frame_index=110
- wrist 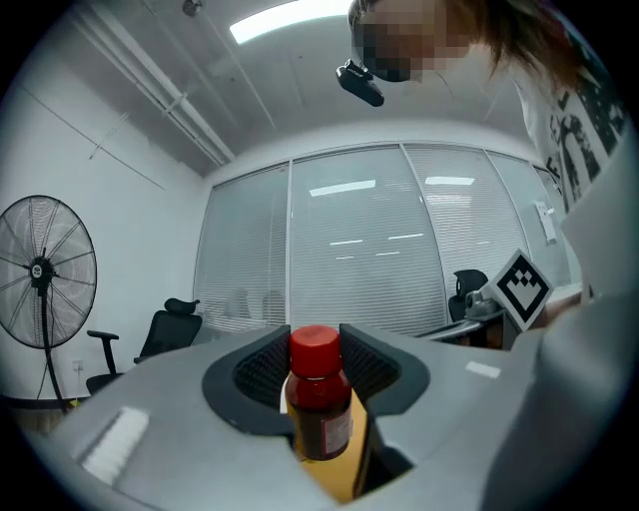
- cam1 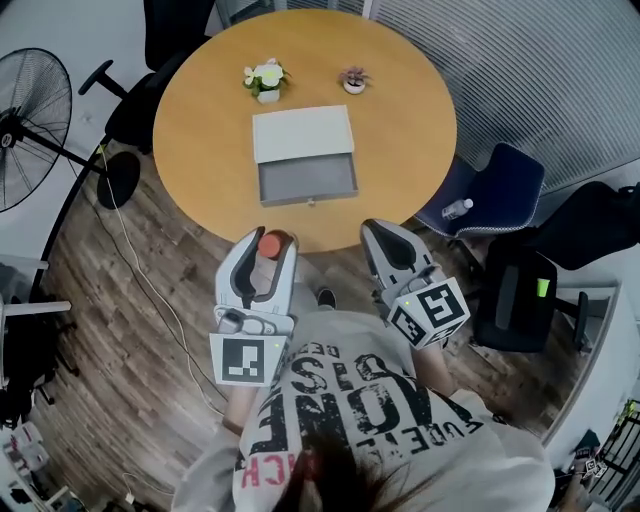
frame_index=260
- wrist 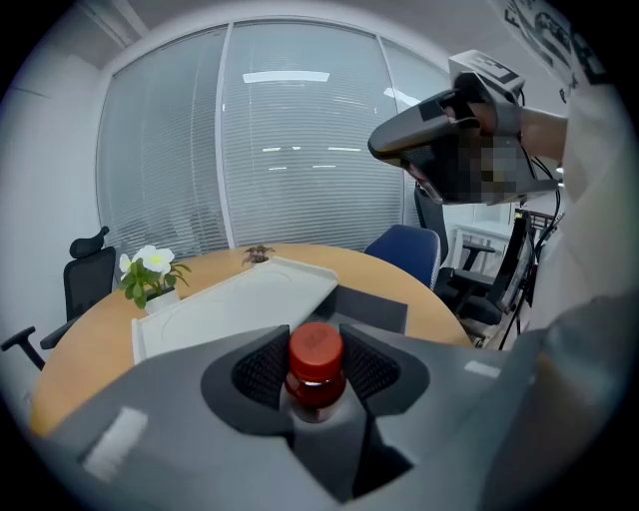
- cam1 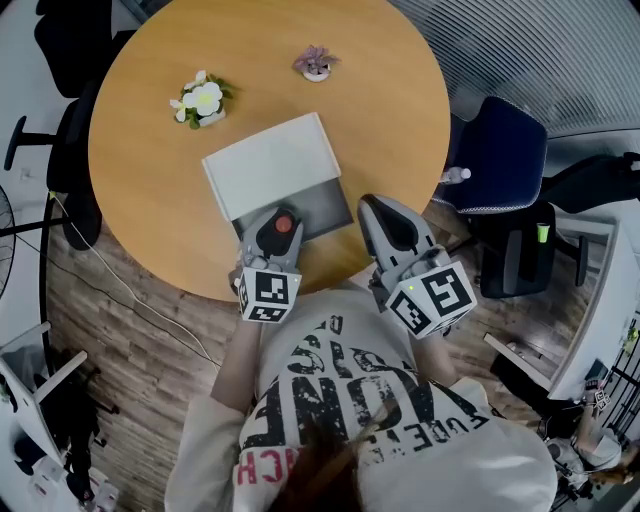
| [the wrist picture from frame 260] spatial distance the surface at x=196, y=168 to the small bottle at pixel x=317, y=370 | 97.4 cm |
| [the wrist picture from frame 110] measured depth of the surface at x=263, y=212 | 129.9 cm |
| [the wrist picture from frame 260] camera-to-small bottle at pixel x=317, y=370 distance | 7.4 cm |
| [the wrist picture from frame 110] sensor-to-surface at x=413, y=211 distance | 100.8 cm |
